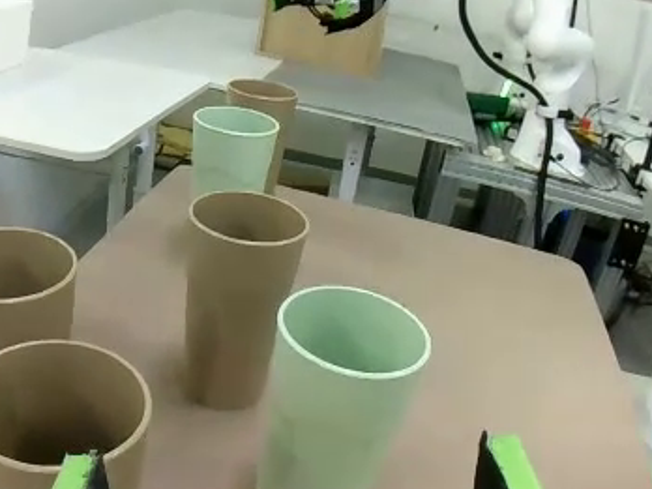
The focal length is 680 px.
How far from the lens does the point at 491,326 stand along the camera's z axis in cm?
73.3

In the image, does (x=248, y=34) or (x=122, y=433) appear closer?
(x=122, y=433)

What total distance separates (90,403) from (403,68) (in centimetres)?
233.6

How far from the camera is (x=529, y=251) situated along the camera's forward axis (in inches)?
37.28

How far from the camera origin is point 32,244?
0.40m

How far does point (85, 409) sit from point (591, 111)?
2398 mm

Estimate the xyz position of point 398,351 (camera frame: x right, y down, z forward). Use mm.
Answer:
(44, 63, 404)

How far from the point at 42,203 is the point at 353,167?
118.2cm

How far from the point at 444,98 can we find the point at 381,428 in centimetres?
194.9

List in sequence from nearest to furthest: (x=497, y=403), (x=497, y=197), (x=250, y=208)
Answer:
1. (x=250, y=208)
2. (x=497, y=403)
3. (x=497, y=197)

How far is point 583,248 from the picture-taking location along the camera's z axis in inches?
91.79

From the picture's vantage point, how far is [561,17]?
177.0 centimetres

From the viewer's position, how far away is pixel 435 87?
7.624ft

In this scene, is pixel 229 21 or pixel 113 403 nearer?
pixel 113 403

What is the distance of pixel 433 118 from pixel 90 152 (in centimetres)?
115.6

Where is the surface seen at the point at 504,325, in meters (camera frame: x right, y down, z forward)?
(0.202, 0.089, 0.745)

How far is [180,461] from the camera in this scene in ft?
1.54

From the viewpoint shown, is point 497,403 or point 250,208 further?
point 497,403

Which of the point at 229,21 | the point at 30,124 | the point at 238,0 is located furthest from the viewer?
the point at 238,0

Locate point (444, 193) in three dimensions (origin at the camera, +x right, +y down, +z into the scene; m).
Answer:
(0.350, -0.147, 1.971)

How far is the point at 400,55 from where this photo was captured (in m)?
2.74

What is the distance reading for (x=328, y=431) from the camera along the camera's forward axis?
361 millimetres

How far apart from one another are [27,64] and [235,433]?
120.1 centimetres
